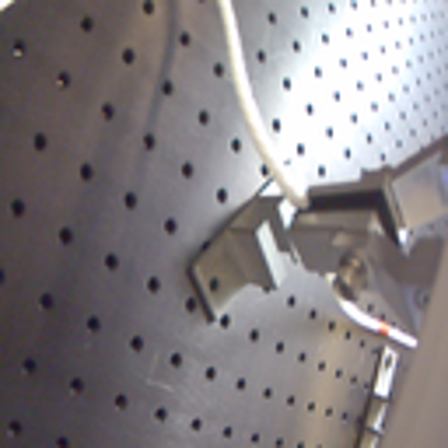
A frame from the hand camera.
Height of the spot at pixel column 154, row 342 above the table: 0.0 in
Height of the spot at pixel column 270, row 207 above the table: 0.8 in
